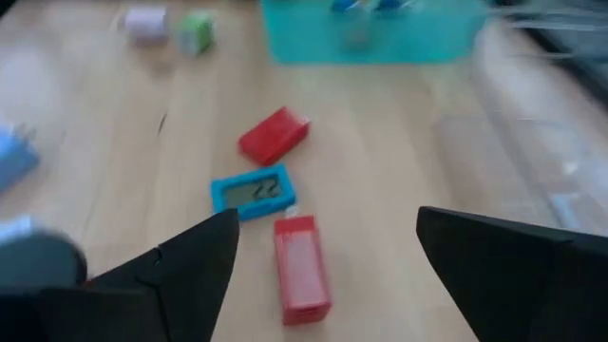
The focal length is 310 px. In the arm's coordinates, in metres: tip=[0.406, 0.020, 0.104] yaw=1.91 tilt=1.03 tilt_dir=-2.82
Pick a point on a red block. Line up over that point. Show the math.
Red block: at (302, 278)
Going straight down, the gripper lands at: (315, 293)
Gap right in the picture ≈ -0.008 m
Gap up in the picture ≈ 0.008 m
Picture right, in the arm's axes = (cos(yaw), sin(yaw)) = (cos(1.91), sin(1.91)) = (-0.333, 0.943)
Picture up, in the arm's axes = (-sin(yaw), cos(yaw)) = (-0.943, -0.333)
Move = gap right × picture right + gap up × picture up = -0.008 × (-0.333, 0.943) + 0.008 × (-0.943, -0.333) = (-0.005, -0.010) m
Goal = tip + move = (0.406, 0.020) + (-0.005, -0.010) = (0.401, 0.010) m
Distance to move = √((-0.005)² + (-0.010)²) = 0.011 m
Lined up to begin with (within 0.02 m)? 0.011 < 0.02, so yes
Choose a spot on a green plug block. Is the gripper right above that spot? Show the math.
Green plug block: at (195, 39)
Going straight down, the gripper lands at: (315, 293)
Gap right in the picture ≈ -0.133 m
Gap up in the picture ≈ 0.289 m
Picture right, in the arm's axes = (cos(yaw), sin(yaw)) = (cos(1.91), sin(1.91)) = (-0.333, 0.943)
Picture up, in the arm's axes = (-sin(yaw), cos(yaw)) = (-0.943, -0.333)
Move = gap right × picture right + gap up × picture up = -0.133 × (-0.333, 0.943) + 0.289 × (-0.943, -0.333) = (-0.228, -0.222) m
Goal = tip + move = (0.406, 0.020) + (-0.228, -0.222) = (0.178, -0.202) m
Distance to move = √((-0.228)² + (-0.222)²) = 0.318 m
Lined up (within 0.02 m)? 0.318 ≥ 0.02, so no
